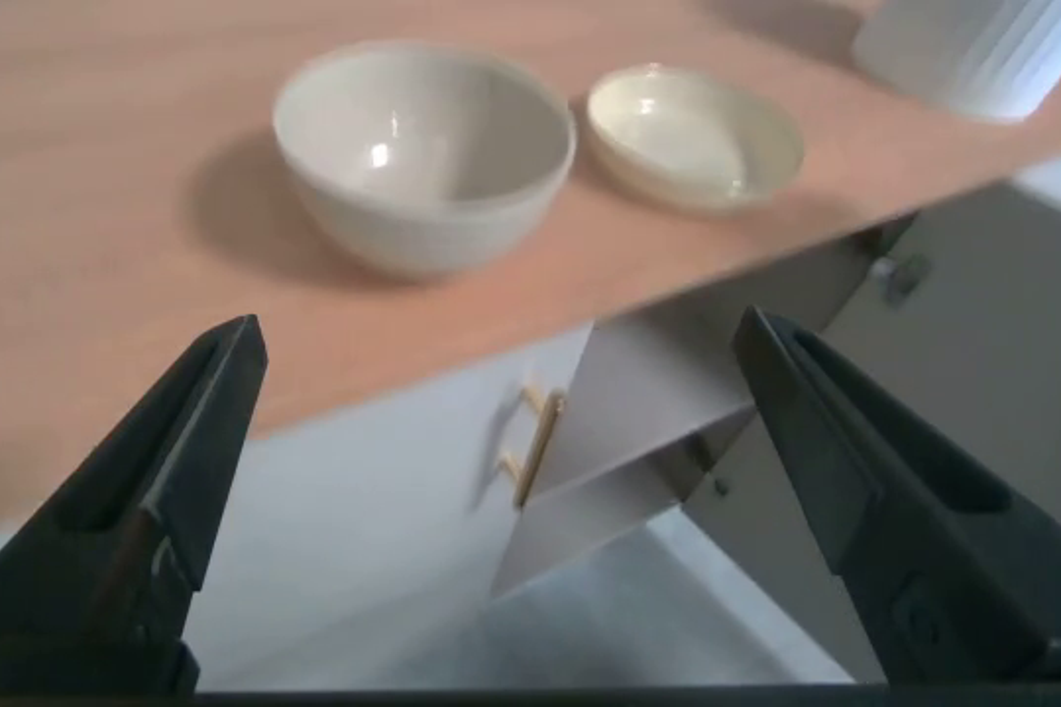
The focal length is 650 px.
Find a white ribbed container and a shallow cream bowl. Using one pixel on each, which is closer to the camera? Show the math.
White ribbed container: at (981, 46), depth: about 53.5 cm
Shallow cream bowl: at (692, 134), depth: about 46.3 cm
Depths: 46.3 < 53.5
Closer: shallow cream bowl
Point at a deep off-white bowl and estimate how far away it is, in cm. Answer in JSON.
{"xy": [425, 150], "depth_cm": 37.0}
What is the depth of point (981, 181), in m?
0.498
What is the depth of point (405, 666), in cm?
88.9
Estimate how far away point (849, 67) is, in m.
0.595
